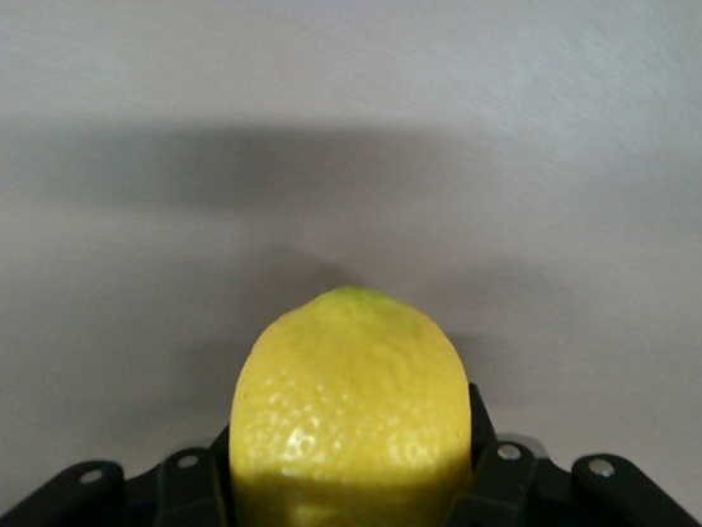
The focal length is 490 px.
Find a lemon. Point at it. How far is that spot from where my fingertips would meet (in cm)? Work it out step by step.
Where the fingertips would meet: pixel (366, 403), depth: about 16.4 cm
Lemon: pixel (349, 419), depth: about 10.1 cm
Forward = object depth - fingertip depth = 10.1 - 16.4 = -6.3 cm
Right of the fingertips: about 0.1 cm
Down from the fingertips: about -1.9 cm
Total distance = sqrt(forward^2 + right^2 + down^2) = sqrt((-6.3)^2 + 0.1^2 + (-1.9)^2) = 6.6 cm
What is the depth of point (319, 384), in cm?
10.5
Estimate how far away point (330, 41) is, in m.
0.169
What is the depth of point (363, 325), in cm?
11.5
